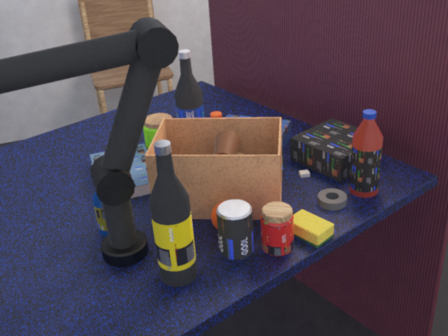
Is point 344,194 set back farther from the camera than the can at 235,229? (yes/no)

Yes

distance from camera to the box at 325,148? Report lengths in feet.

4.6 ft

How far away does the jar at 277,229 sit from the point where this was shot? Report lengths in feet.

3.6 ft

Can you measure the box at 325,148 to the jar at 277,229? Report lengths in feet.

1.2 ft

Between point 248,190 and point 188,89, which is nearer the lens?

Point 248,190

